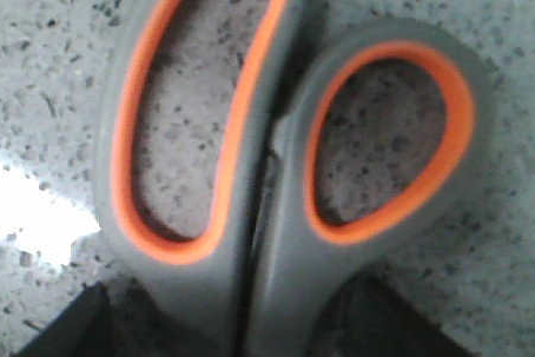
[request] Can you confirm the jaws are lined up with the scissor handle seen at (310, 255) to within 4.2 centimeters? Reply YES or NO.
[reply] YES
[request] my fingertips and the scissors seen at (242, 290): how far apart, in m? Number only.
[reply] 0.007
